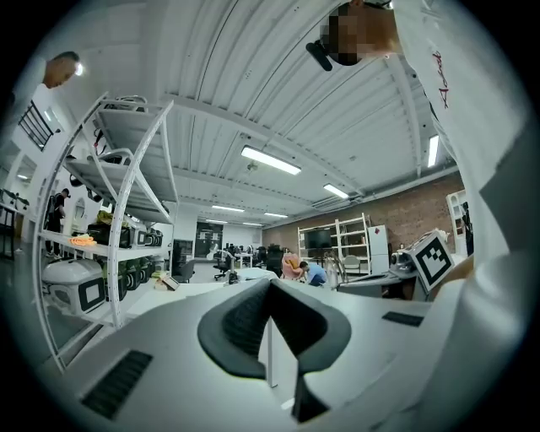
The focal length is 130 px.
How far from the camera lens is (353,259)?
309.4cm

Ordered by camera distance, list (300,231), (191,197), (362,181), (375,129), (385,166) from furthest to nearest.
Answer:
(300,231) > (191,197) > (362,181) > (385,166) > (375,129)

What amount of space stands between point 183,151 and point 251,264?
4883 mm

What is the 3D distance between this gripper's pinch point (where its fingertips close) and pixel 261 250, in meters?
5.917

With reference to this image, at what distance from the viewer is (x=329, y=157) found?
97.77 inches

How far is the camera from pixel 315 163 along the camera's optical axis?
239.5cm

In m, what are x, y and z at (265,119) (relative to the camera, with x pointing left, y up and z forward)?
(0.065, 1.454, 1.684)

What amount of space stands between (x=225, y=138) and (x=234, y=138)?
6.65 inches

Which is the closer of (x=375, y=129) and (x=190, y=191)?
(x=375, y=129)

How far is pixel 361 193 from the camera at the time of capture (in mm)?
3786

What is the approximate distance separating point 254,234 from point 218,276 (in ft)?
8.581

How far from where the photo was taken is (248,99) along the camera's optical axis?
1.363 meters

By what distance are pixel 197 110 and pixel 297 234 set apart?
5537 millimetres

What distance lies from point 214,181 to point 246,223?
9.094 ft

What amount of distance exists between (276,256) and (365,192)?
387.8 centimetres

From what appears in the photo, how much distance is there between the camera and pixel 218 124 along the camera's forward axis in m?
1.710

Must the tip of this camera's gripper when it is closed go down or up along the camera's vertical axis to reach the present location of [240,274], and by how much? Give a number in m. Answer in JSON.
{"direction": "down", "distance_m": 0.910}

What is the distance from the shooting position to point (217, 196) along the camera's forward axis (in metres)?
4.427

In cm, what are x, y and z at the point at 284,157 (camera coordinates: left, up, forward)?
(-32.0, 120.6, 254.9)

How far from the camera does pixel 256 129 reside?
5.525 ft

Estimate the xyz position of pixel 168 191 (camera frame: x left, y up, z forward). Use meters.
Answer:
(1.522, 0.336, 1.607)

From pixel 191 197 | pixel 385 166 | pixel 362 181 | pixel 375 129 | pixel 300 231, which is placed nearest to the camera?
pixel 375 129

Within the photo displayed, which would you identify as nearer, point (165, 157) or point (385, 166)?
point (165, 157)

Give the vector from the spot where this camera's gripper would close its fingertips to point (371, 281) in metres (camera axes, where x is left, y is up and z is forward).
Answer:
(-0.152, -0.052, 0.044)

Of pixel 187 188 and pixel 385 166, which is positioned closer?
pixel 385 166

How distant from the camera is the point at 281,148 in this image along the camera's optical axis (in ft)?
6.586

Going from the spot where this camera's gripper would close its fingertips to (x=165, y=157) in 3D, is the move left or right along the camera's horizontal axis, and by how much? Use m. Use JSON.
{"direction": "left", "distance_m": 0.952}
